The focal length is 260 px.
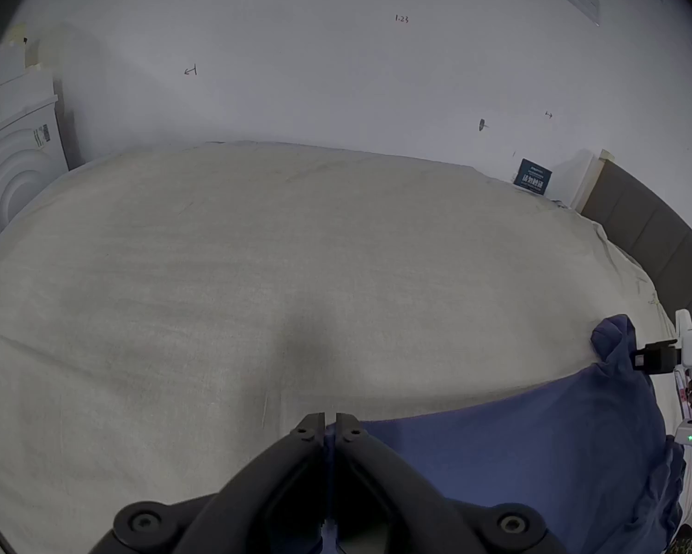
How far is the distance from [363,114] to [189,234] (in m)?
0.684

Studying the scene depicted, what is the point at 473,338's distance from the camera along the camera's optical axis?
25.6 cm

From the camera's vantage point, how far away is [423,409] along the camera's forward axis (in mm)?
193

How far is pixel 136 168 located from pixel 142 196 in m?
0.245

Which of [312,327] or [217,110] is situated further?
[217,110]

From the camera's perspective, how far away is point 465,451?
16.1 centimetres

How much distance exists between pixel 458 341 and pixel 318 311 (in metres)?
0.146

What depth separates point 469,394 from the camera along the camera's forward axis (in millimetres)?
208

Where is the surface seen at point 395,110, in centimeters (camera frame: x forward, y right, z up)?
(73.1, 16.2, 53.5)

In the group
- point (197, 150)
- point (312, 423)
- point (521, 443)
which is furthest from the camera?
point (197, 150)

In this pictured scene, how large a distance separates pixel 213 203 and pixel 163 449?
14.34 inches

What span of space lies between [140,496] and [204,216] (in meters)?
0.362

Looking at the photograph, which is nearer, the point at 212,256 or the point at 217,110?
the point at 212,256

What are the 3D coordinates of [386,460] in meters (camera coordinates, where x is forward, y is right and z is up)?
(0.068, 0.014, -0.057)

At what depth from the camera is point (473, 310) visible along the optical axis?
11.29 inches

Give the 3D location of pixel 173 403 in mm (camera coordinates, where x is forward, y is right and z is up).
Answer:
(160, -137, -98)

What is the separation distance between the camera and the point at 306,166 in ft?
1.835

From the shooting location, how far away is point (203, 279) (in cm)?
25.9

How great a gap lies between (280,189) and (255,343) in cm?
31.8

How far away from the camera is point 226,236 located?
0.320 m

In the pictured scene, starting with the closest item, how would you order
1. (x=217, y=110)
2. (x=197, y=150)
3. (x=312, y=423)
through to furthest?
(x=312, y=423)
(x=197, y=150)
(x=217, y=110)

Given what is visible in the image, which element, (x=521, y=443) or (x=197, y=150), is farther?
(x=197, y=150)

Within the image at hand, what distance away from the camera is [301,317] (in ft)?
0.799
